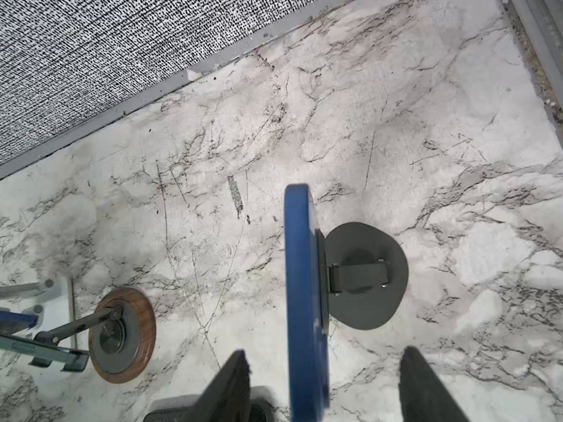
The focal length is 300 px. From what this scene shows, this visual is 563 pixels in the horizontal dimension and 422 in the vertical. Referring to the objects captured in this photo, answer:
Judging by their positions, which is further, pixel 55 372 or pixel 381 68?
pixel 55 372

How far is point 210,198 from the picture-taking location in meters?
0.342

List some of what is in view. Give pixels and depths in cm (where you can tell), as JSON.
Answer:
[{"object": "grey round-based phone stand", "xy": [366, 274]}, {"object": "blue-cased phone", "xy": [303, 302], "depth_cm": 8.5}]

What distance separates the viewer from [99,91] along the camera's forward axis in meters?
0.438

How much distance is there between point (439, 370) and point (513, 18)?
0.292 meters

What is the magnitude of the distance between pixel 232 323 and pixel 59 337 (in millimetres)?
153

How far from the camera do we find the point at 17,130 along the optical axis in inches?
19.49

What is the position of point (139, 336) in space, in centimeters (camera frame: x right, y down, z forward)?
(-14.7, 12.3, 34.5)

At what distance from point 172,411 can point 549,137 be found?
0.406 meters

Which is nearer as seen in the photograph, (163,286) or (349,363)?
(349,363)

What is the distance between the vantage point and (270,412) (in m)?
0.275

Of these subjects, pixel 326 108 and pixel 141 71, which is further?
pixel 141 71

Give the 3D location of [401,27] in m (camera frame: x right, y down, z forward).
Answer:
(0.116, -0.167, 0.270)

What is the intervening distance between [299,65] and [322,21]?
0.051 metres

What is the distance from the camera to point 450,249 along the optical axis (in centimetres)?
23.1

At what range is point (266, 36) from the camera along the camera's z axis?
0.354 m

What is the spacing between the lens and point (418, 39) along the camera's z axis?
10.31 inches

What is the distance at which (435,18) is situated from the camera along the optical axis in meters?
0.257
